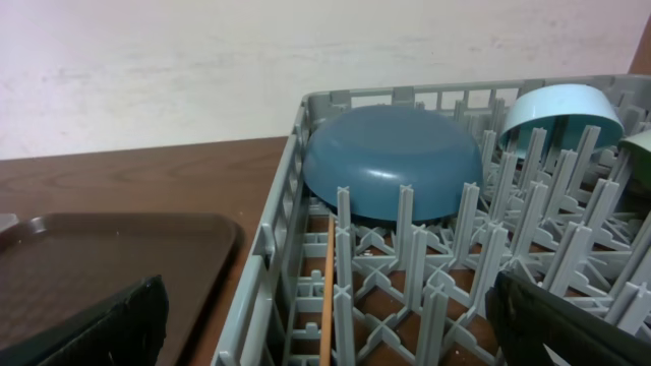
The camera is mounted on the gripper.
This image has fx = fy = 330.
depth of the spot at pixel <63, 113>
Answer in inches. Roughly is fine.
Roughly 23 inches.

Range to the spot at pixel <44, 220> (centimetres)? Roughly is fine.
42 centimetres from the camera.

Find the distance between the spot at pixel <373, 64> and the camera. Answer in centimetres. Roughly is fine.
Around 55 centimetres.

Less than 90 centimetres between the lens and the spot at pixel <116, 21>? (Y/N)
Y

